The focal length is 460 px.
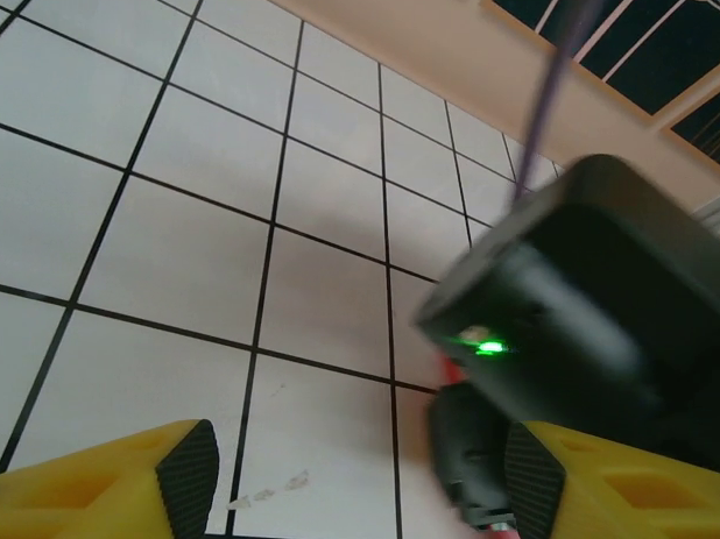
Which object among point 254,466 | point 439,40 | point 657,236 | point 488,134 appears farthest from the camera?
point 488,134

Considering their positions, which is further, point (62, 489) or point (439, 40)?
point (439, 40)

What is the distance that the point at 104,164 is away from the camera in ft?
0.939

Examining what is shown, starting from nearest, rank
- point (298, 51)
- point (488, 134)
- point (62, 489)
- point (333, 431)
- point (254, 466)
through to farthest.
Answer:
point (62, 489) → point (254, 466) → point (333, 431) → point (298, 51) → point (488, 134)

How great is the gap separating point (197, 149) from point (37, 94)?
0.100 metres

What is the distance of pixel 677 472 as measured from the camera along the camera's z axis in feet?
0.224

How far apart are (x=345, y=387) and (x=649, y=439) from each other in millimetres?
203

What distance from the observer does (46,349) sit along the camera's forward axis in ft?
0.714

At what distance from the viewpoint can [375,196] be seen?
1.354 feet

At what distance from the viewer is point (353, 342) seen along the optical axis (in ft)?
1.038

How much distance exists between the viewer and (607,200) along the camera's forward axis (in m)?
0.099

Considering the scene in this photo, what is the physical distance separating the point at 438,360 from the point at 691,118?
0.595 meters

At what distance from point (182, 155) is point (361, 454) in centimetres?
23.5

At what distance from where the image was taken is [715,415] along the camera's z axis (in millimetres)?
104

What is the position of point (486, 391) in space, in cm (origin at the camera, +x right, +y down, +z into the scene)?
(3.6, 3.5, 13.1)

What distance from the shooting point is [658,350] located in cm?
10.4

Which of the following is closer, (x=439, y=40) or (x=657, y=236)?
(x=657, y=236)

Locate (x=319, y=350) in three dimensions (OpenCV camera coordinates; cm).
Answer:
(-2.6, 5.3, 29.9)

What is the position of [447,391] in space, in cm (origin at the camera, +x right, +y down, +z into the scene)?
(4.0, 5.6, 21.1)

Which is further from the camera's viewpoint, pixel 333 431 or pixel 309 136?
pixel 309 136

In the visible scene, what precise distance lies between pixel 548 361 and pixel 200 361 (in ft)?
0.647

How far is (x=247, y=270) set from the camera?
0.302 meters

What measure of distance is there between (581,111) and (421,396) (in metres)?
0.523
